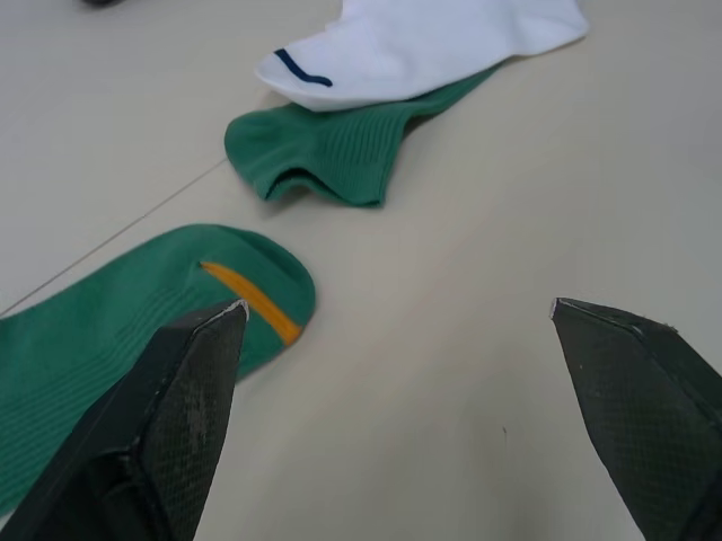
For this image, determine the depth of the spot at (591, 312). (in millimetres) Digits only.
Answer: 86
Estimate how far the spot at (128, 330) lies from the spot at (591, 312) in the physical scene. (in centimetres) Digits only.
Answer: 15
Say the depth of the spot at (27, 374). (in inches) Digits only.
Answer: 6
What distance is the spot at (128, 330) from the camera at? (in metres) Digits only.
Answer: 0.16
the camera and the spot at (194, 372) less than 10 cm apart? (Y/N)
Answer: Y
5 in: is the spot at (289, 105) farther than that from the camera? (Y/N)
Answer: Y
